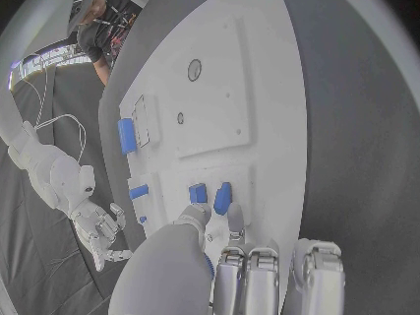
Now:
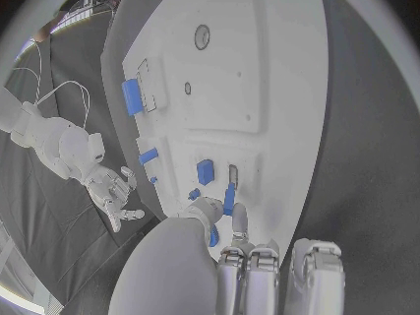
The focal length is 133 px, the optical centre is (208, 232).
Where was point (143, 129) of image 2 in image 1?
[134, 168]
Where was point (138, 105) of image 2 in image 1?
[131, 144]
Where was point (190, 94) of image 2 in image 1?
[182, 124]
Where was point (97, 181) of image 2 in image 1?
[85, 216]
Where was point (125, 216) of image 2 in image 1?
[111, 256]
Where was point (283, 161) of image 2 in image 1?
[275, 166]
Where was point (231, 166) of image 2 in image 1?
[224, 183]
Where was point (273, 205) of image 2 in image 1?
[270, 215]
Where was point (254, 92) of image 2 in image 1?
[242, 107]
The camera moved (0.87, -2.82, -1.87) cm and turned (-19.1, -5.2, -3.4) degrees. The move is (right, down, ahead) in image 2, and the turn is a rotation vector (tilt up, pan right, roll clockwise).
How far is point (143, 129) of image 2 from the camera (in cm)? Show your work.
In image 1: (134, 168)
Lens distortion: too large to triangulate
Estimated depth ≈ 27.1 cm
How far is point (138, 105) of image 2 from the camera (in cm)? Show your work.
In image 1: (131, 144)
Lens distortion: too large to triangulate
Estimated depth ≈ 20.6 cm
